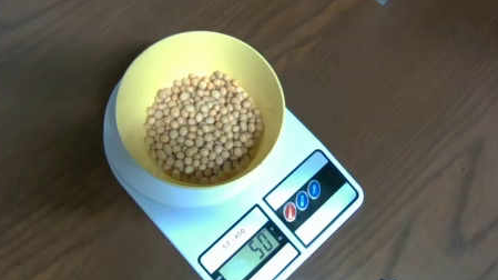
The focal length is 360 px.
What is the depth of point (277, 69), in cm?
35.6
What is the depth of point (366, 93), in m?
0.352
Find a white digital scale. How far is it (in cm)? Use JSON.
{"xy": [244, 236], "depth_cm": 29.6}
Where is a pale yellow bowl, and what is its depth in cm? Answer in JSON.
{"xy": [197, 52], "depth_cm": 28.1}
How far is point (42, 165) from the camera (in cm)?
32.6
